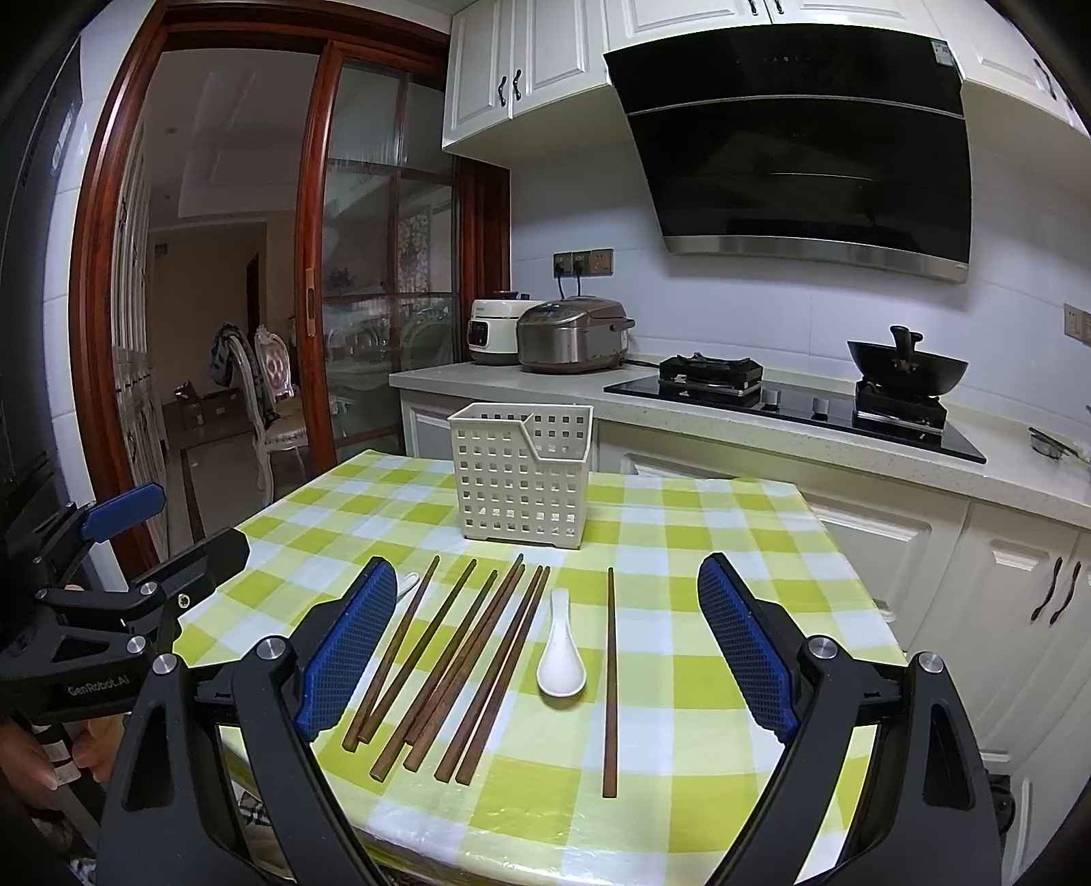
Input: Suppose a sheet of paper hides the photo's left half. Would most of the wok be hidden?
Options: yes | no
Output: no
Input: Is the horizontal gap from the wok to the right edge bigger than half the image width?
Options: yes | no
Output: no
